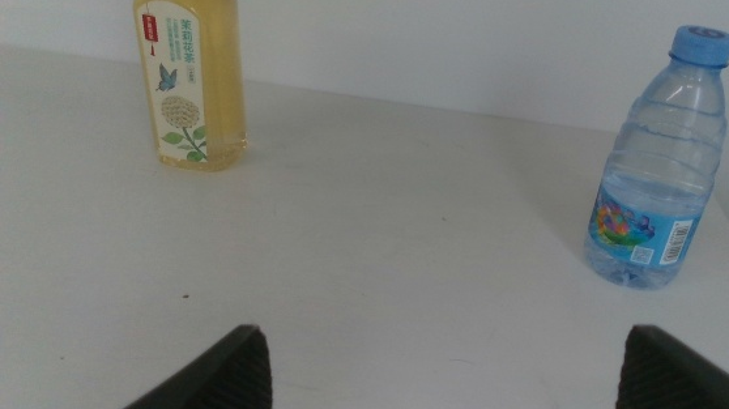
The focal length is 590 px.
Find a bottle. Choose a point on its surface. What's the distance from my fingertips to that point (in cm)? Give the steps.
Where the fingertips would meet: at (450, 364), depth ≈ 11.9 cm
Bottle: at (663, 161), depth ≈ 35.4 cm
Forward = object depth - fingertip depth = 35.4 - 11.9 = 23.5 cm
Right of the fingertips ≈ 14.0 cm
Down from the fingertips ≈ -5.9 cm
Total distance = sqrt(forward^2 + right^2 + down^2) = sqrt(23.5^2 + 14.0^2 + (-5.9)^2) = 28.0 cm
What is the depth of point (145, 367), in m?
0.304
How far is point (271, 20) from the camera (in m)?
0.610
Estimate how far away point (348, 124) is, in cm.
58.4
